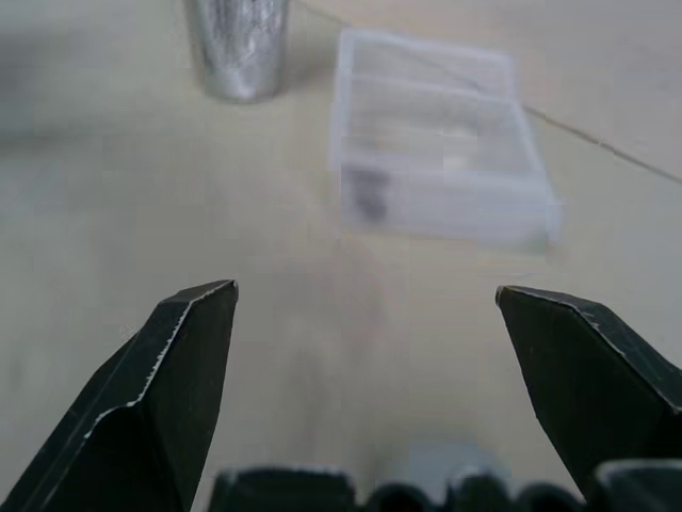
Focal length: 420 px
Query: Camera distance of the spot at pixel column 393, row 292?
Result: 18.1 centimeters
Query: Estimate the camera's range to the spot at pixel column 638, row 358.
Result: 6.3 centimeters
Query: Tell me the distance from the viewpoint to the spot at pixel column 183, row 328.
Result: 6.9 centimeters
Query: Does the camera see the spot at pixel column 345, row 319 at a greater distance than the spot at pixel column 249, row 54?
Result: no
